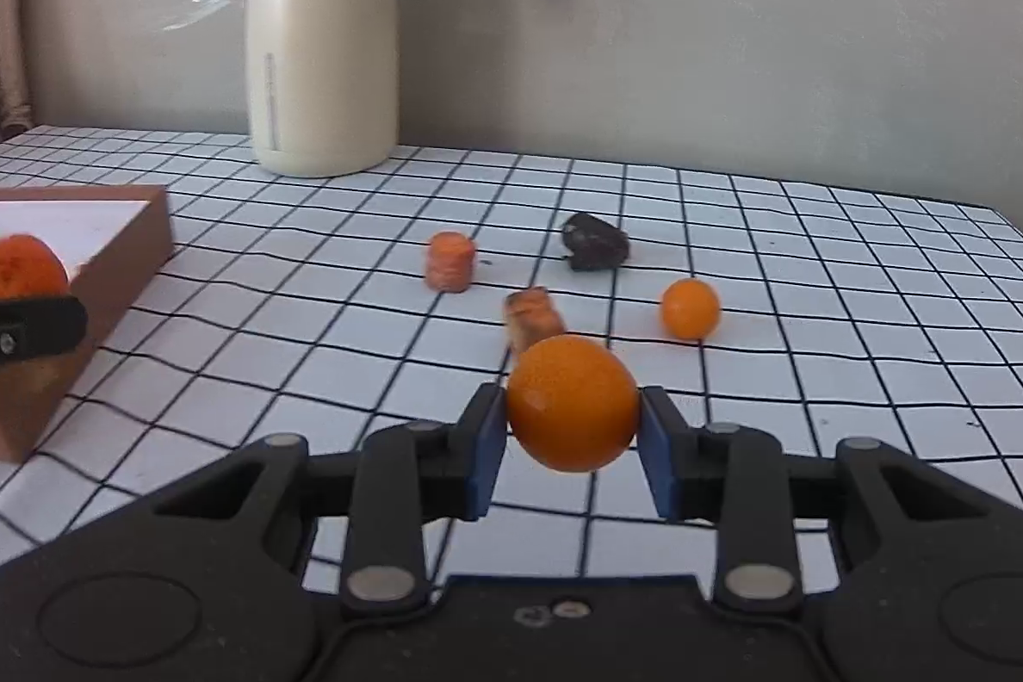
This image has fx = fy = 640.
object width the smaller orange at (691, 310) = 3.1 cm
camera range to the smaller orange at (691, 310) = 31.9 cm
